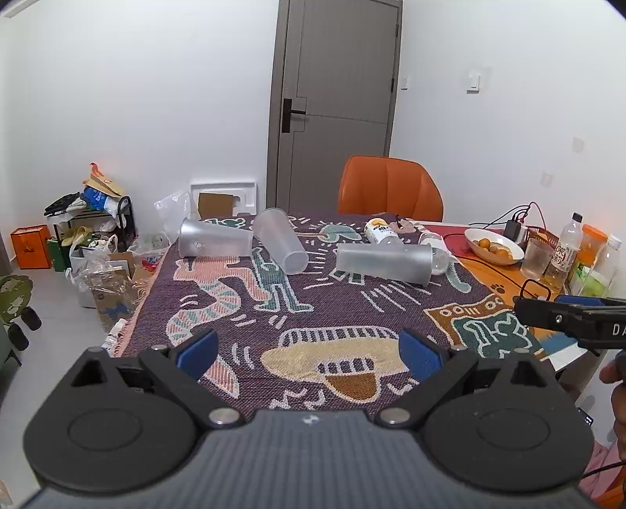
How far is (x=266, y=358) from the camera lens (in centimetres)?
36.8

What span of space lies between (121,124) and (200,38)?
775 mm

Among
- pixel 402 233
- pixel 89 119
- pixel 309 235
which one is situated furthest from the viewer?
pixel 89 119

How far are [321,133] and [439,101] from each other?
826 mm

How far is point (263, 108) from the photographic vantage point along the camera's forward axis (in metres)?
1.70

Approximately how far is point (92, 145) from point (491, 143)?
2387 mm

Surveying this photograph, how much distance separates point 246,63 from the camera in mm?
1519

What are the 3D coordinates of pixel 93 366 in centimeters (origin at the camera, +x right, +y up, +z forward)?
(-7.2, -3.5, 7.2)

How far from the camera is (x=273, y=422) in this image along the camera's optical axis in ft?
0.19

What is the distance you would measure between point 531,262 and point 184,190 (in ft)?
6.33

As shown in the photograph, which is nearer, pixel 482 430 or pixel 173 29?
pixel 482 430

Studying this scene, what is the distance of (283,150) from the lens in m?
1.85

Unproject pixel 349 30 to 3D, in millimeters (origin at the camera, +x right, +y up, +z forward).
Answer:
(263, 1569, 1512)

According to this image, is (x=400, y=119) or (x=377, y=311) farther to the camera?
(x=400, y=119)

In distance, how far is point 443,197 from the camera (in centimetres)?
145.5

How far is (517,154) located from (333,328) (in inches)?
42.81

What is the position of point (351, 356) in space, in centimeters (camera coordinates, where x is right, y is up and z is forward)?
(5.7, -13.2, 38.7)

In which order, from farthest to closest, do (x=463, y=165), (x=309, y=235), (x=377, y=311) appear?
(x=463, y=165) > (x=309, y=235) > (x=377, y=311)

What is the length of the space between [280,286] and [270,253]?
91 mm

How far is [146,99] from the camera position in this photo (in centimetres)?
146.7

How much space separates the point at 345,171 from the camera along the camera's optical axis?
1052 mm

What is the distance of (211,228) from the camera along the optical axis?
571mm

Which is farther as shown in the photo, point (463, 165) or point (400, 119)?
point (400, 119)
